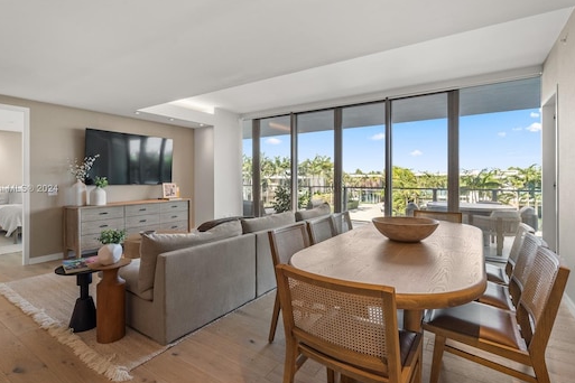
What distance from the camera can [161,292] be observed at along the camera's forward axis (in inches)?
82.0

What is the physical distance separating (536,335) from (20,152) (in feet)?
31.1

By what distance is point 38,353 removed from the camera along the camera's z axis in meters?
2.00

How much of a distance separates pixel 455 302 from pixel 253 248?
198 cm

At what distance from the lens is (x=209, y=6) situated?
1.98 meters

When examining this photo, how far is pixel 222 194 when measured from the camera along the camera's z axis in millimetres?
6312

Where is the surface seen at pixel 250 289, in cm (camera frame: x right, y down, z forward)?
(-36, 93, 289)

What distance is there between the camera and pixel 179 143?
250 inches

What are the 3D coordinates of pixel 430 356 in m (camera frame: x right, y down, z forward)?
(0.94, 1.10, 2.07)

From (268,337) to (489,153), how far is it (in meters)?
3.98

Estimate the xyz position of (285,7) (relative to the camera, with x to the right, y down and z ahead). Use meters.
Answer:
(-0.02, -1.23, 2.02)

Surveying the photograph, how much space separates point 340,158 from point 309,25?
3347mm

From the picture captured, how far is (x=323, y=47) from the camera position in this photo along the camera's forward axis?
8.82 feet

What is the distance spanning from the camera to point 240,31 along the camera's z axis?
236 cm

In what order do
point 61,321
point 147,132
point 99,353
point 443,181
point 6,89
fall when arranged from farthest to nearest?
point 147,132 → point 443,181 → point 6,89 → point 61,321 → point 99,353

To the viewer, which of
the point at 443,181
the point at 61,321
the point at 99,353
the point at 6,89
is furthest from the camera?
the point at 443,181

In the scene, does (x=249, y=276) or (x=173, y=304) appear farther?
(x=249, y=276)

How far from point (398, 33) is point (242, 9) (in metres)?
1.23

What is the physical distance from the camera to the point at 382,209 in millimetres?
5104

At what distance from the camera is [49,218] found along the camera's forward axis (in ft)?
14.3

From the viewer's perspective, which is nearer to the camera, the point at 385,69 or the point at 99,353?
the point at 99,353

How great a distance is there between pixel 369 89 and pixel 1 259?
606 centimetres
